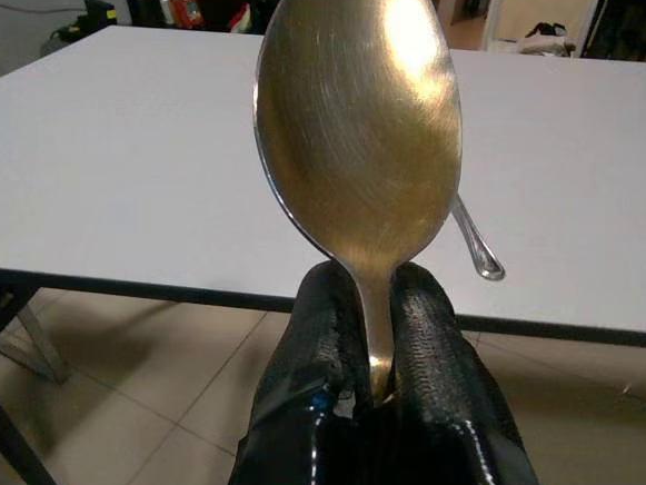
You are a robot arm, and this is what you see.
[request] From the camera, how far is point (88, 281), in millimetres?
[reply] approximately 298 mm
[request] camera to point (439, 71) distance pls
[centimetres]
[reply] approximately 11 cm
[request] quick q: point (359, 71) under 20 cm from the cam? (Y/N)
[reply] Y
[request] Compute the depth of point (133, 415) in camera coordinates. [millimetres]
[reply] approximately 882 mm
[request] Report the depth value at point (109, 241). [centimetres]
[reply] approximately 32 cm
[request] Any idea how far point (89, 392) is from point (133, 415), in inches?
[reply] approximately 4 in
